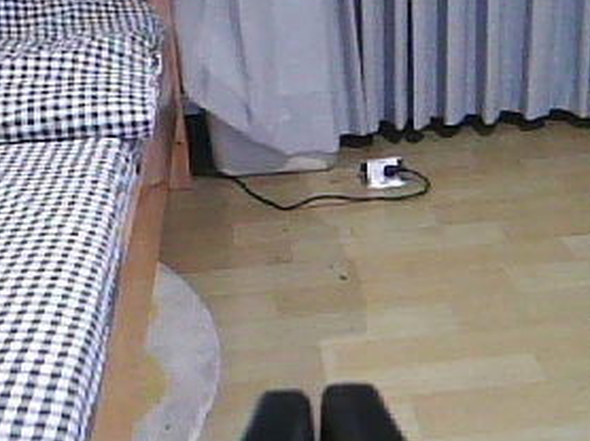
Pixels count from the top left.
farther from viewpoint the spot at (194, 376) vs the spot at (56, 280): The spot at (194, 376).
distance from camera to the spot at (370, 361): 1.88 m.
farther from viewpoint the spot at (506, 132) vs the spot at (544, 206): The spot at (506, 132).
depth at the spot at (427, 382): 1.80 m.
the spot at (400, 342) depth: 1.94 m.
